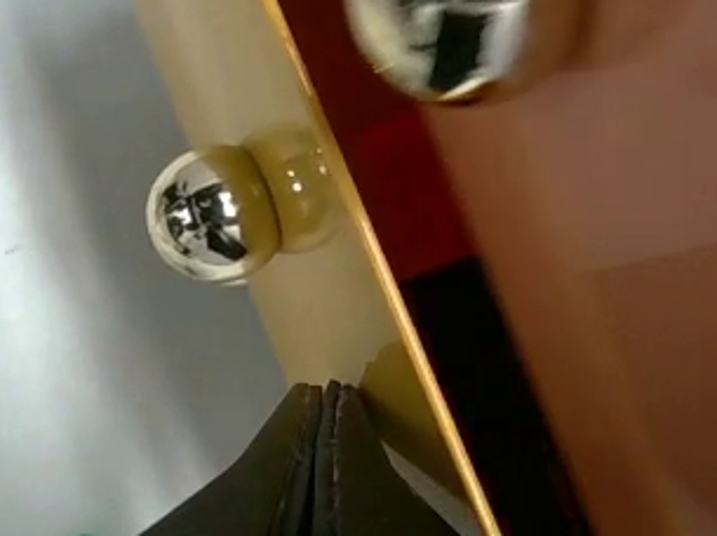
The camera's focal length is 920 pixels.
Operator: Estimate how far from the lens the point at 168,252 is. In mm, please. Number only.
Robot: 146
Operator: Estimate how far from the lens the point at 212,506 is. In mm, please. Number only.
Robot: 92
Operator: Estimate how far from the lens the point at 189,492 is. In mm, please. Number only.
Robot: 276
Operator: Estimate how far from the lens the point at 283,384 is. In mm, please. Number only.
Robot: 288
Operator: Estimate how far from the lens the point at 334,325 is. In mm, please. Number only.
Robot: 145
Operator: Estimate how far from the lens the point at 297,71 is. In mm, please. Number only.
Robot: 120
